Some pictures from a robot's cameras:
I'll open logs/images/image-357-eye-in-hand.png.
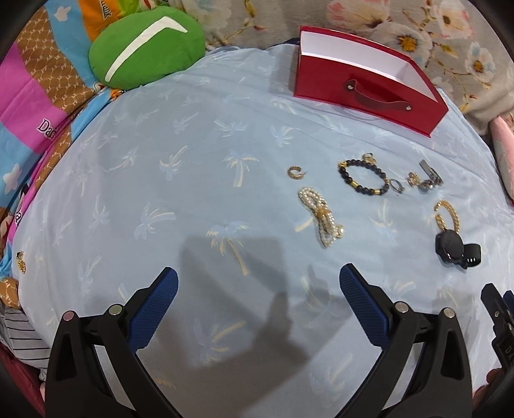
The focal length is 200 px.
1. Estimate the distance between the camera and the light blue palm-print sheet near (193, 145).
25.0 cm
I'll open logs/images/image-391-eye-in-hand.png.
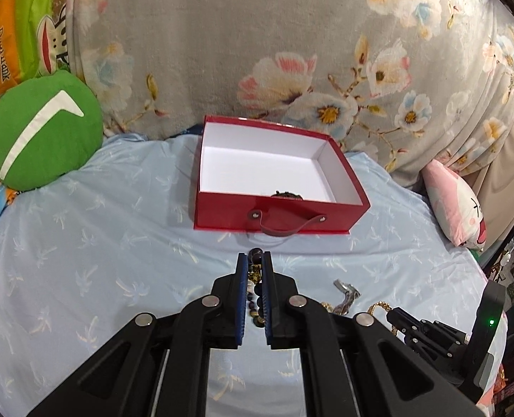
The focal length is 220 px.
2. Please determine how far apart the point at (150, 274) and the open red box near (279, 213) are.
22.7 cm
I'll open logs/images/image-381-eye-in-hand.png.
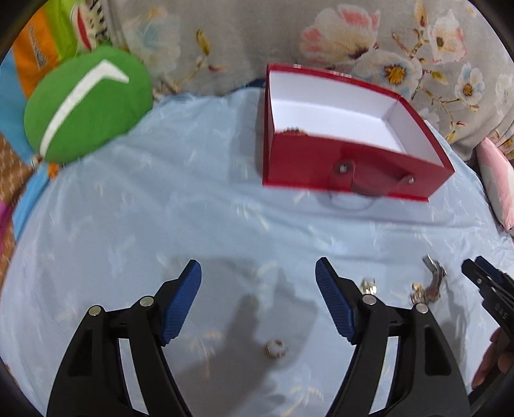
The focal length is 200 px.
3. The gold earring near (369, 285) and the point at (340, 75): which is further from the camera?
the point at (340, 75)
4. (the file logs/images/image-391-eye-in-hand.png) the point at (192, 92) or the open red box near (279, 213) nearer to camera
the open red box near (279, 213)
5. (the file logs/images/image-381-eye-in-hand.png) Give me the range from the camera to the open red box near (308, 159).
22.8 cm
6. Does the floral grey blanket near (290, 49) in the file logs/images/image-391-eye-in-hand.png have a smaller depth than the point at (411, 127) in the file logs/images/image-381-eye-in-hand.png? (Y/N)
N
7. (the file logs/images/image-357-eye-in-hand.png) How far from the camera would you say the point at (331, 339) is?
13.2 cm
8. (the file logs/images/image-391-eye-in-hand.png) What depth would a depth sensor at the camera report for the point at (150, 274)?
28.0 cm
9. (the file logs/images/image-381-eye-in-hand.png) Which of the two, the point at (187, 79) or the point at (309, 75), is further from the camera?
the point at (187, 79)
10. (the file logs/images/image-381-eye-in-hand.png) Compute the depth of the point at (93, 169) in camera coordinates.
27.7 cm
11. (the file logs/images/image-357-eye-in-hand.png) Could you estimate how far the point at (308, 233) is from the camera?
18.3 cm
